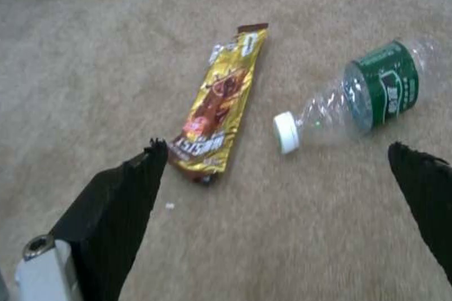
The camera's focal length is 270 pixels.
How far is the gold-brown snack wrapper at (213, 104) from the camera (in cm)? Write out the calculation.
Real size ~ 20.6 cm
Endpoints: (189, 178), (239, 26)
Size in the image = sqrt((239 - 189)**2 + (178 - 26)**2) = 160 px
Distance = focal length * real size / size in the image = 270 * 20.6 / 160 = 34.8 cm
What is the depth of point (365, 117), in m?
0.28
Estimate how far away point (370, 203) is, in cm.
26.6
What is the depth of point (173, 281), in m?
0.25
